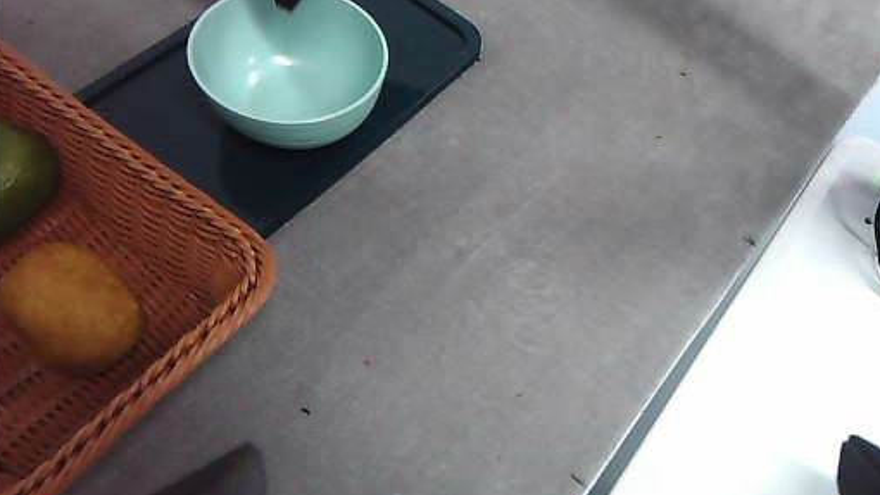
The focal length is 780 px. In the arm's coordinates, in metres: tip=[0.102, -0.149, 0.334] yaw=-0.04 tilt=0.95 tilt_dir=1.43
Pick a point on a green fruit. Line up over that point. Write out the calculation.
Green fruit: pixel (16, 178)
Where the gripper would land: below the image
Offset right in the image: about -0.263 m
Offset up in the image: about 0.238 m
Image right, in the arm's axes = (cos(yaw), sin(yaw)) = (cos(-0.04), sin(-0.04)) = (0.999, -0.040)
Image up, in the arm's axes = (-sin(yaw), cos(yaw)) = (0.040, 0.999)
Move = offset right * image right + offset up * image up = -0.263 * (0.999, -0.040) + 0.238 * (0.040, 0.999) = (-0.253, 0.248) m
Target = tip + move = (0.102, -0.149) + (-0.253, 0.248) = (-0.151, 0.099) m
Distance to move = sqrt((-0.253)^2 + 0.248^2) = 0.354 m
Already lined up (within 0.02 m)? 0.354 >= 0.02, so no
